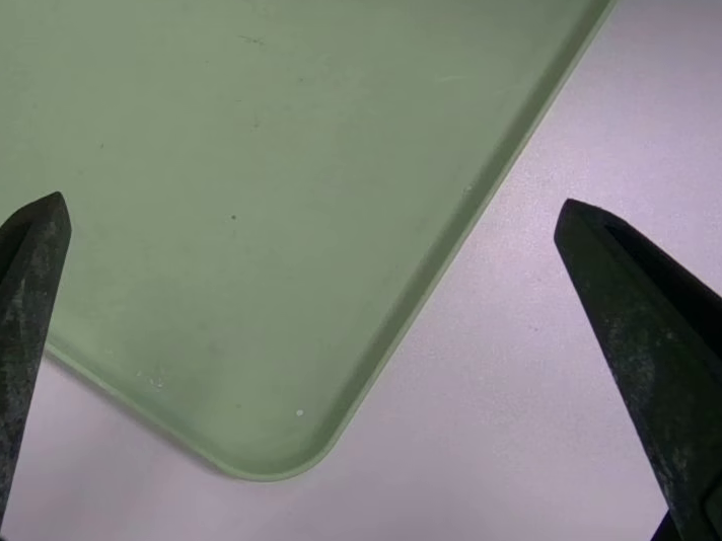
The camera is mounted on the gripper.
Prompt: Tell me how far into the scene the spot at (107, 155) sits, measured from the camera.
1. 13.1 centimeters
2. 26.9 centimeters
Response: 2

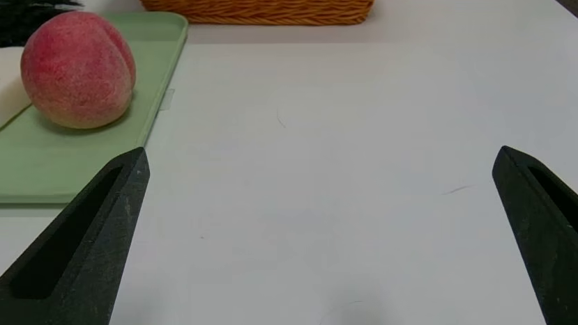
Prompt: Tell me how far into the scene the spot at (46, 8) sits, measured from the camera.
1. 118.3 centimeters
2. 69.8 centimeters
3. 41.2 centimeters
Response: 3

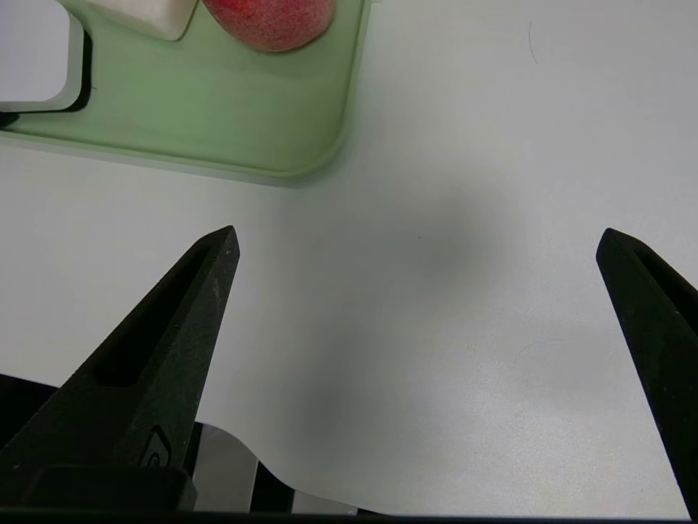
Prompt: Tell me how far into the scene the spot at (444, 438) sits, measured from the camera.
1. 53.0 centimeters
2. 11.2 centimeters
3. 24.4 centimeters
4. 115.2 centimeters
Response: 3

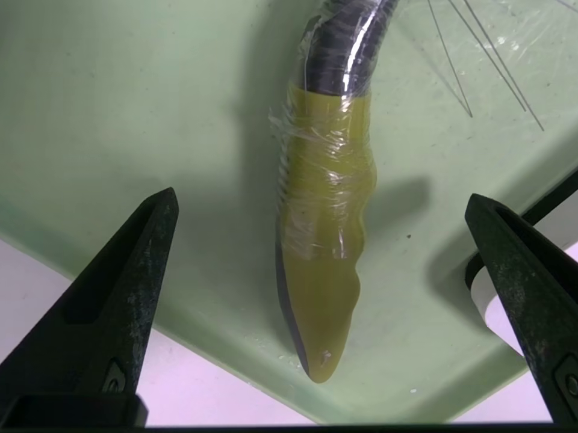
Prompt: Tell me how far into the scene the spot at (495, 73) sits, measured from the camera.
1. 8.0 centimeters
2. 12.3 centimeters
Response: 2

